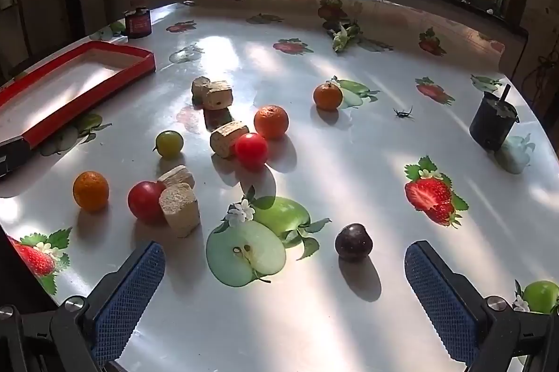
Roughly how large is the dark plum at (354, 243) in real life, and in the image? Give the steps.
Physical span ≈ 2.6 cm
Edge pixels: (337, 253), (369, 235)
Span in the image = √((369 − 337)² + (253 − 235)²) = 37 px
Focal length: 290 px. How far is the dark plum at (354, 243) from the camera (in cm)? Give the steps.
Depth = focal length × physical span / span in the image = 290 × 2.6 / 37 = 20.4 cm
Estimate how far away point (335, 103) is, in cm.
34.6
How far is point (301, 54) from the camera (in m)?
0.48
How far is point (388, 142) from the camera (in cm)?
32.1
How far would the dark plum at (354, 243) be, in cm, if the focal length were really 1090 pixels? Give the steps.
Depth = focal length × physical span / span in the image = 1090 × 2.6 / 37 = 76.6 cm
